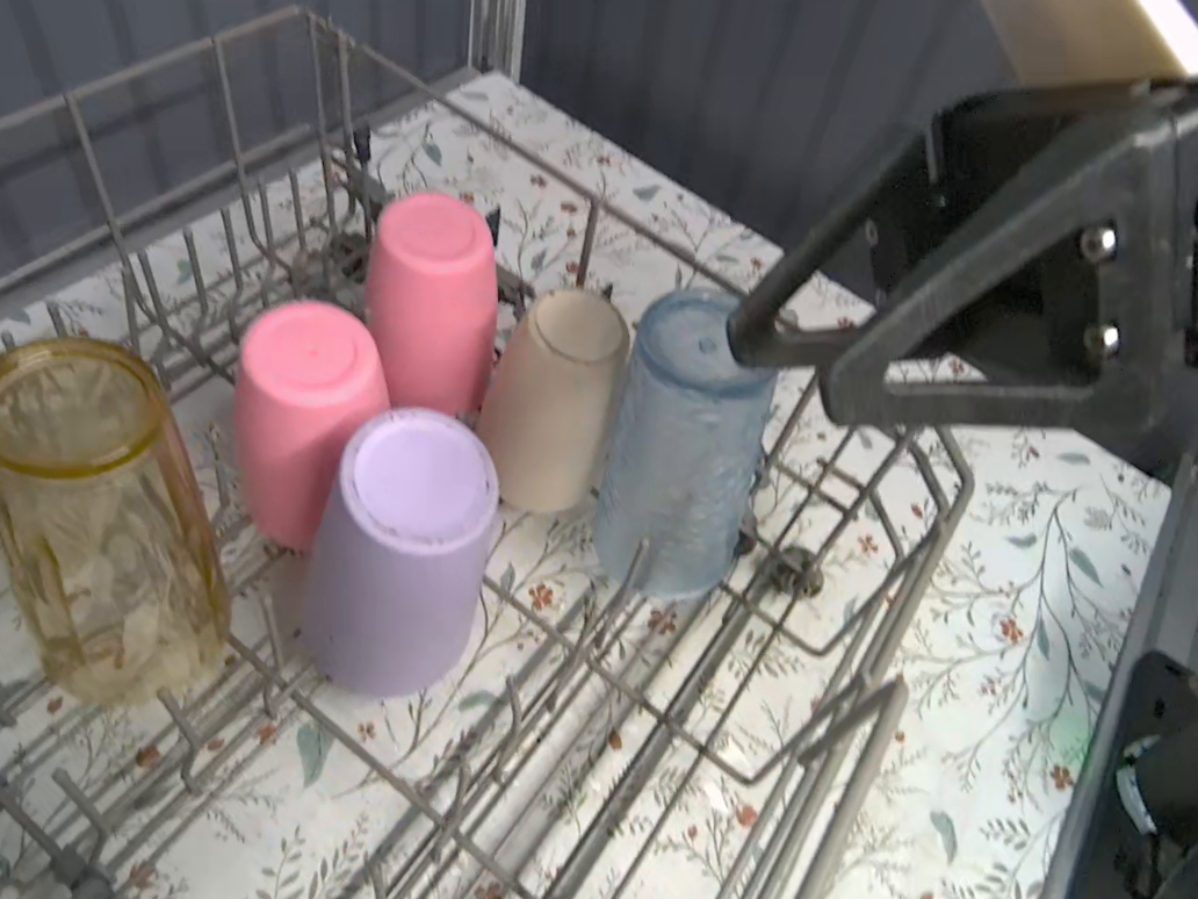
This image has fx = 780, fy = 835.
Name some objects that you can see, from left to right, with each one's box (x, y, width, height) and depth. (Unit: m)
- pink cup: [234, 302, 156, 249]; 0.344 m
- purple cup: [301, 409, 198, 289]; 0.285 m
- pink cup: [366, 194, 132, 223]; 0.402 m
- beige cup: [478, 289, 152, 224]; 0.397 m
- blue glass: [594, 290, 181, 308]; 0.358 m

